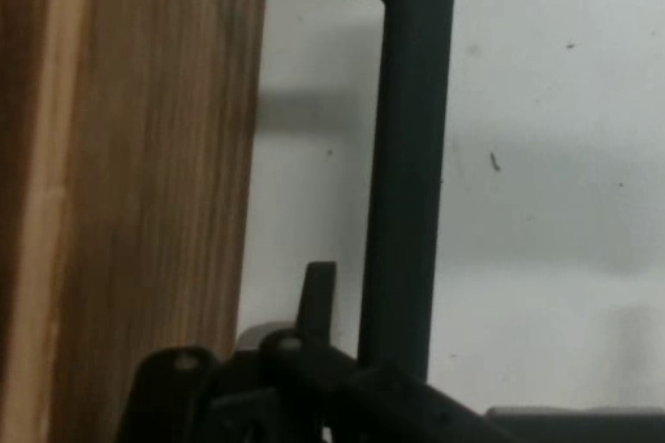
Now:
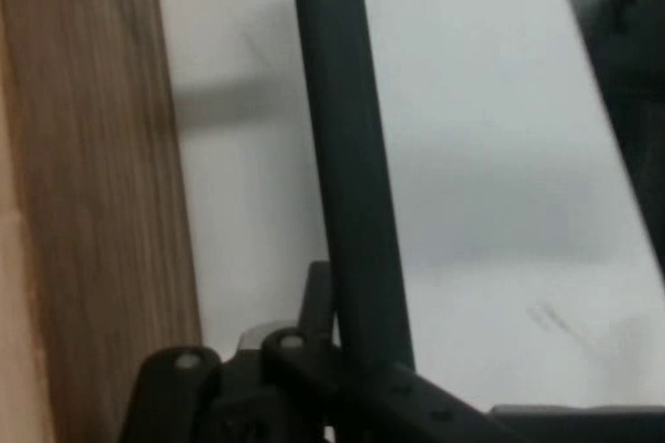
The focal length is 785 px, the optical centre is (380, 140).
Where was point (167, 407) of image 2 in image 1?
on the gripper
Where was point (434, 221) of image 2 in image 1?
out of view
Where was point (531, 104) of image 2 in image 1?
out of view
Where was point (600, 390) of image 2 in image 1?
out of view
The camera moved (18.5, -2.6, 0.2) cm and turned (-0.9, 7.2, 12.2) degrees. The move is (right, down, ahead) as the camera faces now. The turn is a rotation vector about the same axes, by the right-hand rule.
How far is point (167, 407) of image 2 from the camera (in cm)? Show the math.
In image 1: it moves with the camera, so can't triangulate
Depth by eye: about 10.9 cm
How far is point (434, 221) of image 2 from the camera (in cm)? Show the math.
In image 1: out of view, so can't triangulate
Depth by eye: about 24.1 cm
